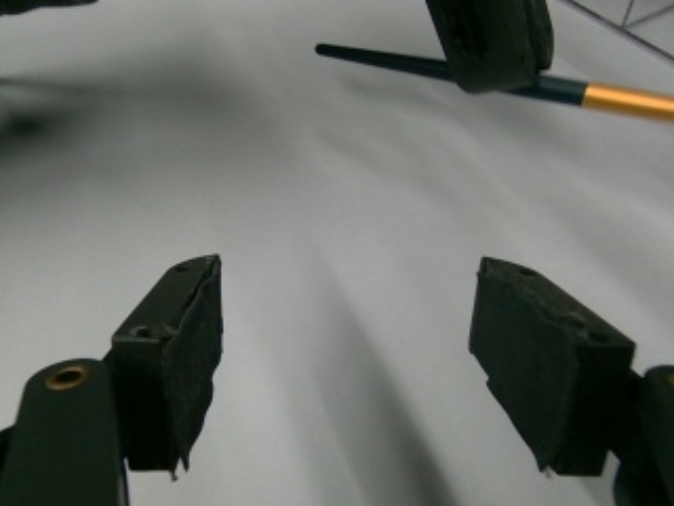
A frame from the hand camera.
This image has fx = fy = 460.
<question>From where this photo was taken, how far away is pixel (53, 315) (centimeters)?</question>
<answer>about 18.5 centimeters</answer>
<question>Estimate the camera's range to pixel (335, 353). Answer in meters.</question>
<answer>about 0.157 meters</answer>
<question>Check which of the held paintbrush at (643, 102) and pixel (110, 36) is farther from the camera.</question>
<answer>pixel (110, 36)</answer>
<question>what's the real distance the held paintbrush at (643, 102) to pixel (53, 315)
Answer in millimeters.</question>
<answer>about 224 millimeters</answer>
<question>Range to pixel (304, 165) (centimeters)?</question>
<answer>about 21.1 centimeters</answer>
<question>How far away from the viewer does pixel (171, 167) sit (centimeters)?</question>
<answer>about 22.6 centimeters</answer>
